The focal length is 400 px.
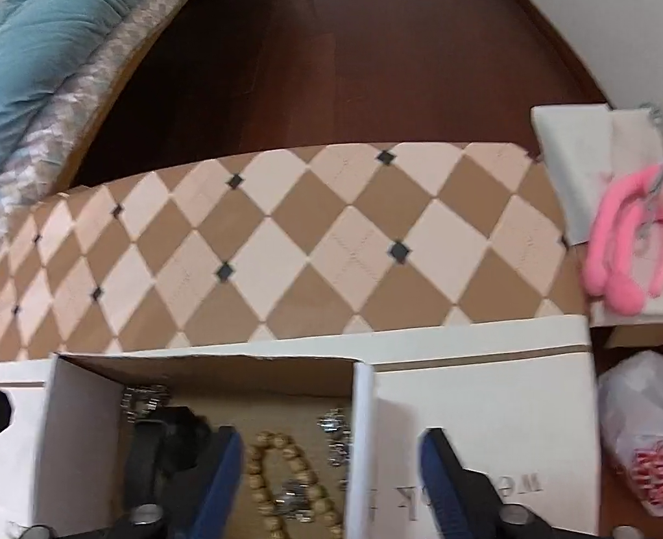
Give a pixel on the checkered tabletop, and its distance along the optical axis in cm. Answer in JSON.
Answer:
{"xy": [306, 255], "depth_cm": 26.9}

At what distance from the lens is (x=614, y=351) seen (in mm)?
598

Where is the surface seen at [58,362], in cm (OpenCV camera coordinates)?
(-15.8, 4.7, 18.7)

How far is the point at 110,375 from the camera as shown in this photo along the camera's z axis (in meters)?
0.218

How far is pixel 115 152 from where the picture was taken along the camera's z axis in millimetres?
1143

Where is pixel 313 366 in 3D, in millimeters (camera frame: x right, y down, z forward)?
(-8, 42, 169)

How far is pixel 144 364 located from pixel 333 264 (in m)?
0.134

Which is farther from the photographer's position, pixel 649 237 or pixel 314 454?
pixel 649 237

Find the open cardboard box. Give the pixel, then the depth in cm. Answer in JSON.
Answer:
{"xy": [202, 373], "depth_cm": 19.4}

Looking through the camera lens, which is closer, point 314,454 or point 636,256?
point 314,454

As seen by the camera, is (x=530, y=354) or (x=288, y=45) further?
(x=288, y=45)

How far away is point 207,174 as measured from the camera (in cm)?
32.6

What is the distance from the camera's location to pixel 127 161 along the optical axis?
1.099 metres

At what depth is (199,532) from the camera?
6.7 centimetres

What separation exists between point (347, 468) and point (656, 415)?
53.7 centimetres

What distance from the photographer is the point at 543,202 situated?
0.855ft

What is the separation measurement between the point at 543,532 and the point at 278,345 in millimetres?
199

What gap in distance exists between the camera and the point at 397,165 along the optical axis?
11.55 inches

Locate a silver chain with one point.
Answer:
(144, 395)

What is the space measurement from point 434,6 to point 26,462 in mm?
1724
